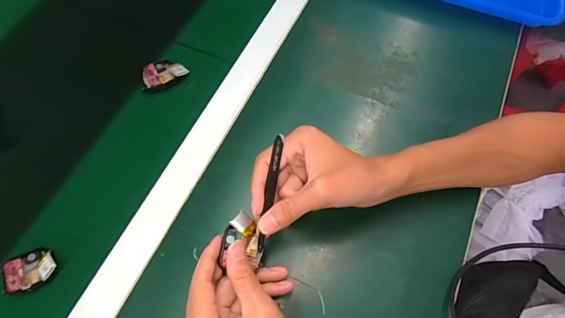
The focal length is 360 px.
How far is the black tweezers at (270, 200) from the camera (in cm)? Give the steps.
Edge pixels: (279, 134), (260, 253)
Actual size parallel to the image plane ≈ 10.8 cm
Size in pixels = √((279 - 260)² + (253 - 134)²) = 121 px
Depth = focal length · actual size / size in pixels = 360 · 10.8 / 121 = 32.1 cm
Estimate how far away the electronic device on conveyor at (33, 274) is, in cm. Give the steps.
Edge pixels: (2, 282), (56, 260)
Actual size parallel to the image plane ≈ 5.7 cm
Size in pixels = √((56 - 2)² + (282 - 260)²) = 58 px
Depth = focal length · actual size / size in pixels = 360 · 5.7 / 58 = 35.4 cm
